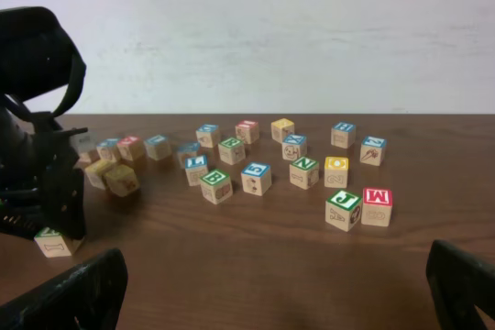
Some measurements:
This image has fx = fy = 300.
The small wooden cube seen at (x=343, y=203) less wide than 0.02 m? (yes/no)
No
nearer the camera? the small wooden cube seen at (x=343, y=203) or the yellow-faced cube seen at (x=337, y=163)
small wooden cube
